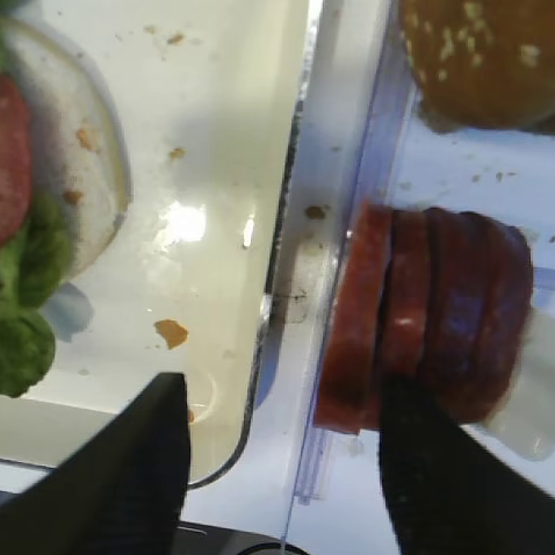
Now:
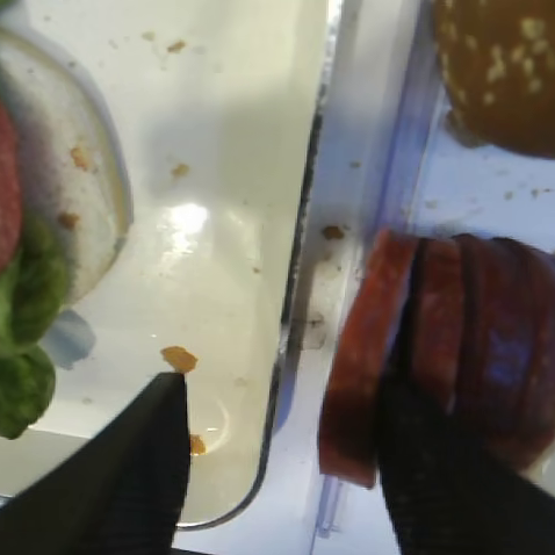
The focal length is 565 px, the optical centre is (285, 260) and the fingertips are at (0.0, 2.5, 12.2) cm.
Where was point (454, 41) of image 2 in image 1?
[415, 27]
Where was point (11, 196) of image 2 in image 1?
[21, 171]
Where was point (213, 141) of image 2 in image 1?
[207, 126]
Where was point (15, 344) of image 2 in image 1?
[20, 306]
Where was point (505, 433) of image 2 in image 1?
[462, 380]
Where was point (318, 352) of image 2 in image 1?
[301, 325]
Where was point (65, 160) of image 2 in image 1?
[71, 141]
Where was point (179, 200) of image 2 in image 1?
[175, 181]
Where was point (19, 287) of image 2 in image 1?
[25, 256]
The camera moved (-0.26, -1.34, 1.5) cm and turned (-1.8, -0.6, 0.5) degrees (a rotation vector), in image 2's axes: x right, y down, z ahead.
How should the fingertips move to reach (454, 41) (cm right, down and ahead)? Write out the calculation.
Same point in image 1: (415, 27)
Lens distortion: small
With the camera's turn undone = (415, 27) rotated by (1.8, 0.6, -0.5) degrees = (421, 4)
Shift in y = 4 - 41 = -37 px
Pixels from centre = 4 - 260 = -256 px
Depth = (focal length × move down - pixels from centre × move ahead) / shift = (565 × (-1.34) - (-256) × 1.5) / (-37) = (-757.1 - (-384)) / (-37) = -373.1 / (-37) = 10.1 cm
Right of the camera = (x - centre x) × depth / focal length = (454 - 285) × 10.1 / 565 = 3.0 cm
Down from the camera = (y - centre y) × depth / focal length = (41 - 260) × 10.1 / 565 = -3.9 cm
Offset = (right, down, depth) - fingertips = (3.0, -3.9, 10.1) - (0.0, 2.5, 12.2) = (3.0, -6.4, -2.1) cm
If I closed now, would that point be between the fingertips? no
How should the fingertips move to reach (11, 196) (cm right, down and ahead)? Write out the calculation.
Same point in image 1: (21, 171)
Lens distortion: small
With the camera's turn undone = (21, 171) rotated by (1.8, 0.6, -0.5) degrees = (26, 155)
Shift in y = 155 - 196 = -41 px
Pixels from centre = 155 - 260 = -105 px
Depth = (focal length × move down - pixels from centre × move ahead) / shift = (565 × (-1.34) - (-105) × 1.5) / (-41) = (-757.1 - (-157.5)) / (-41) = -599.6 / (-41) = 14.6 cm
Right of the camera = (x - centre x) × depth / focal length = (11 - 285) × 14.6 / 565 = -7.1 cm
Down from the camera = (y - centre y) × depth / focal length = (196 - 260) × 14.6 / 565 = -1.7 cm
Offset = (right, down, depth) - fingertips = (-7.1, -1.7, 14.6) - (0.0, 2.5, 12.2) = (-7.1, -4.2, 2.4) cm
If I closed now, would that point be between the fingertips? no
